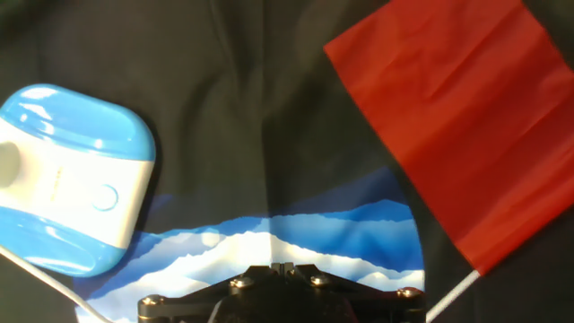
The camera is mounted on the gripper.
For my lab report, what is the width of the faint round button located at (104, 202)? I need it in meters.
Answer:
Close to 0.022 m.
